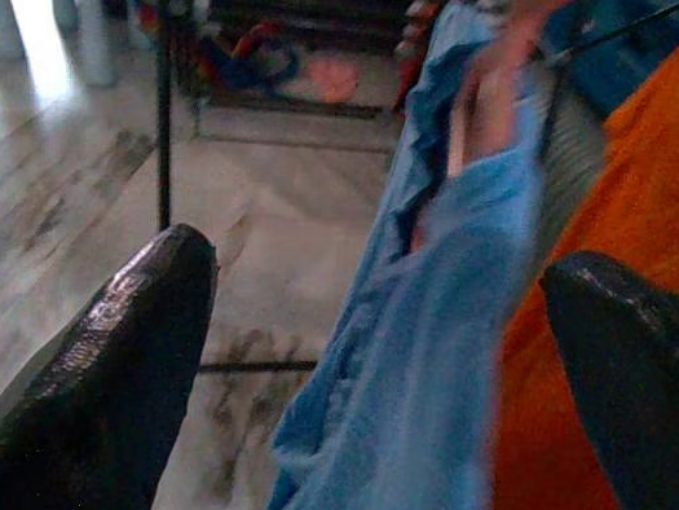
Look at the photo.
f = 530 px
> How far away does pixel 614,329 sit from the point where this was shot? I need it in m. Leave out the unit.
0.082
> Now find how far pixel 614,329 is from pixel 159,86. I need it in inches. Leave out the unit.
25.0
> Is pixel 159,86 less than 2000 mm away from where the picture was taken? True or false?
True.
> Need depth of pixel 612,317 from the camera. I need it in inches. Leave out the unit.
3.3
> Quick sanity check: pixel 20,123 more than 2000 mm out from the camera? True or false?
False.
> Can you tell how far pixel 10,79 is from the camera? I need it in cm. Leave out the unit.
125.5
